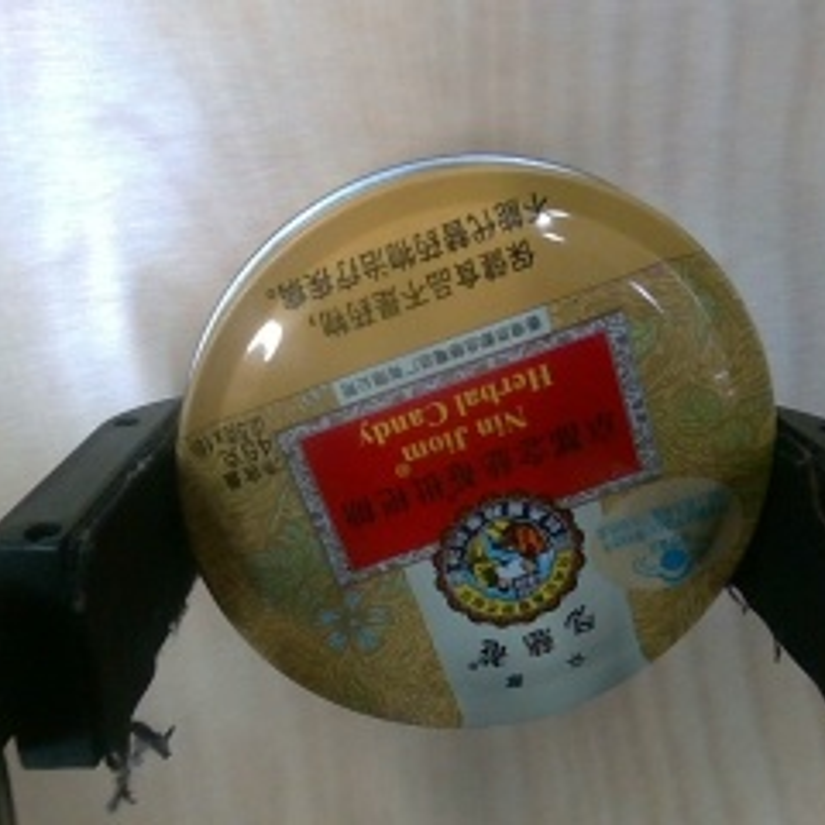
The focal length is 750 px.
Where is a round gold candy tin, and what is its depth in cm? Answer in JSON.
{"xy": [479, 421], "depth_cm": 7.7}
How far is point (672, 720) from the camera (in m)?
0.136
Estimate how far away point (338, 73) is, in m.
0.096
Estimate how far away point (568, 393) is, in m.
0.077
